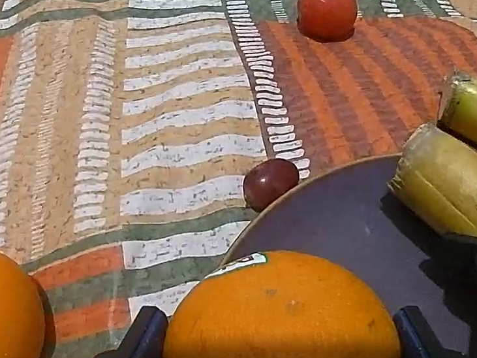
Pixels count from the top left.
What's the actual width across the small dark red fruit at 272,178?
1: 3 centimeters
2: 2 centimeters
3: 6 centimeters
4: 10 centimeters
2
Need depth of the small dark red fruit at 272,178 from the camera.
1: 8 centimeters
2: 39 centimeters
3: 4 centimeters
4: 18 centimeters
4
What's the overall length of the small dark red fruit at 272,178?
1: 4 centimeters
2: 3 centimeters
2
